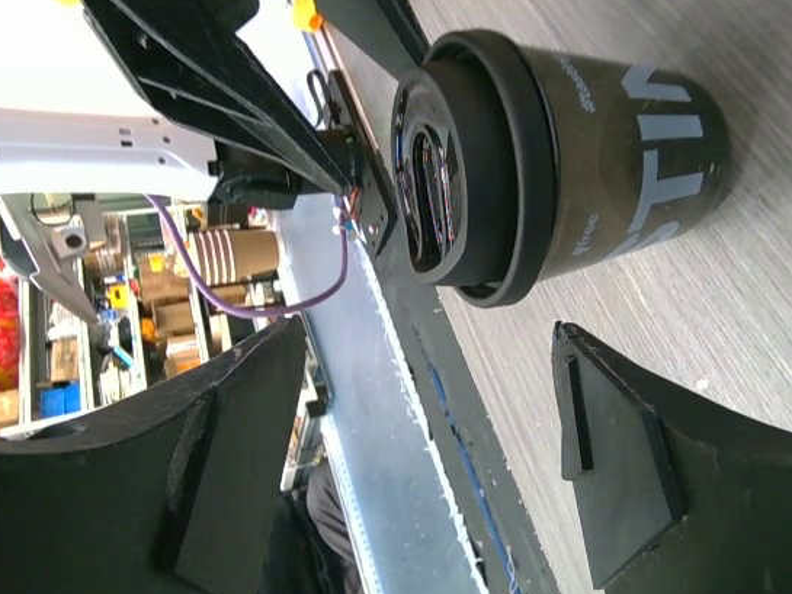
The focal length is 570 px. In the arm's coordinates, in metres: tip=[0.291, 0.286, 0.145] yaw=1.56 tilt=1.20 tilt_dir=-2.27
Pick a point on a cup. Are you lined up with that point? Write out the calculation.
Cup: pixel (564, 164)
Going straight down, the gripper lands at: (749, 275)
Offset right in the image ~ 0.001 m
Offset up in the image ~ 0.042 m
Image right, in the arm's axes = (cos(yaw), sin(yaw)) = (cos(1.56), sin(1.56)) = (0.011, 1.000)
Image up, in the arm's axes = (-sin(yaw), cos(yaw)) = (-1.000, 0.011)
Move = offset right * image right + offset up * image up = 0.001 * (0.011, 1.000) + 0.042 * (-1.000, 0.011) = (-0.042, 0.001) m
Target = tip + move = (0.291, 0.286) + (-0.042, 0.001) = (0.249, 0.287) m
Length of the move = sqrt((-0.042)**2 + 0.001**2) = 0.042 m
Lined up (within 0.02 m)? 0.042 >= 0.02, so no
